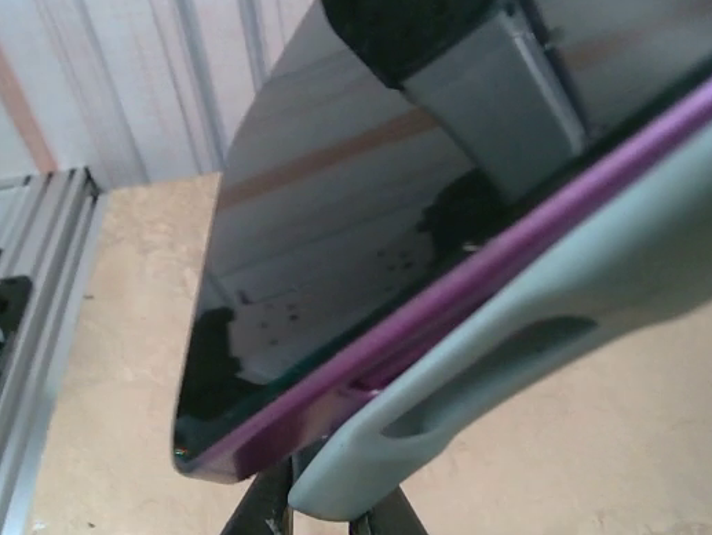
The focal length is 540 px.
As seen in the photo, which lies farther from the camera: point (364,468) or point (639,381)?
point (639,381)
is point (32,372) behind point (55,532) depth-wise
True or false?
true
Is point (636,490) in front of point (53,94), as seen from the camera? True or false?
true
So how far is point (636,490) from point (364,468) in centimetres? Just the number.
34.8
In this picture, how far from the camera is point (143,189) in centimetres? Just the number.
64.8
